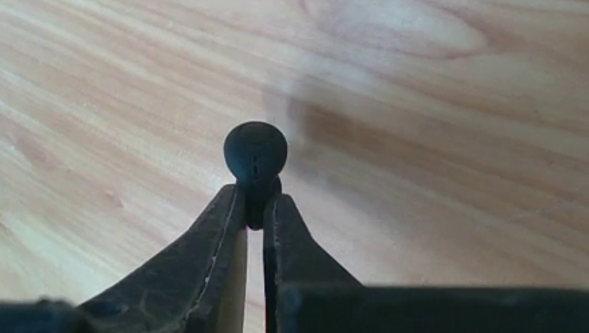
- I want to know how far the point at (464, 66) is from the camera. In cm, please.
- Maybe 12.2 centimeters.
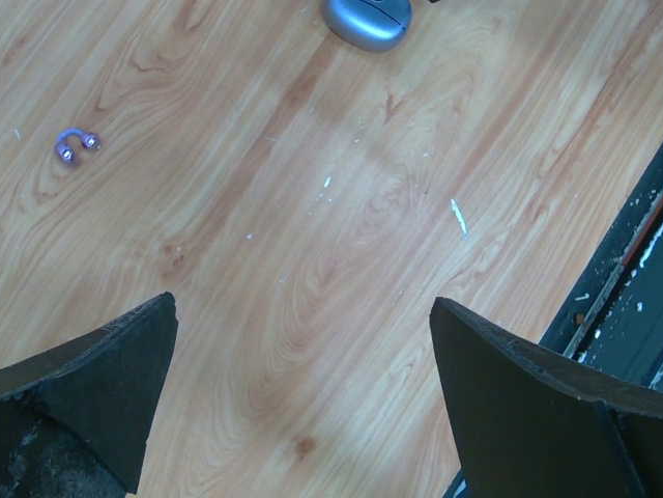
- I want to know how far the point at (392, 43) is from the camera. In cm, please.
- Maybe 32.4 centimeters.
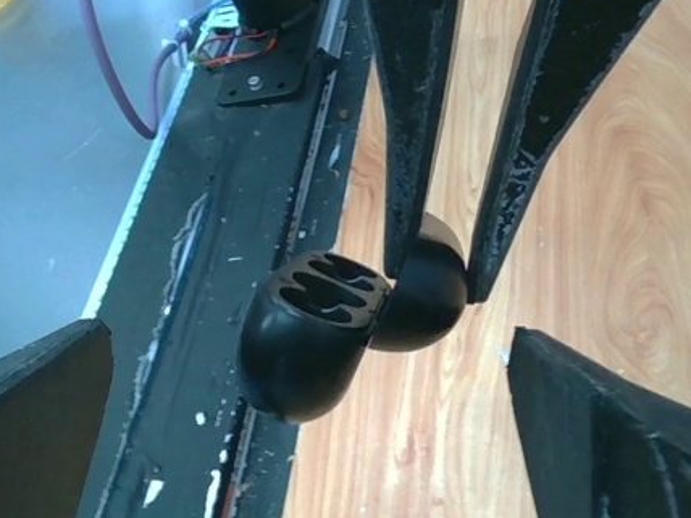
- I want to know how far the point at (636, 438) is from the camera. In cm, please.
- Maybe 8.7 centimeters.
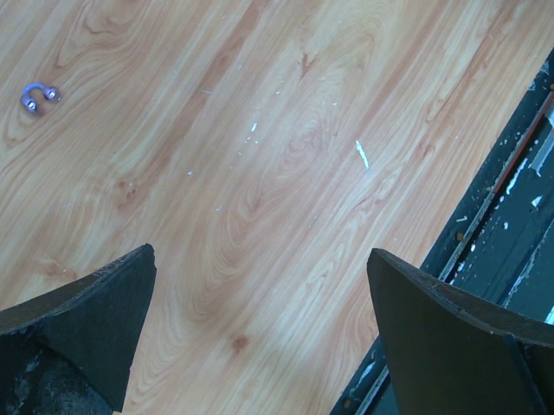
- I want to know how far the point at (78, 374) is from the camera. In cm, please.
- Maybe 8.4 centimeters.
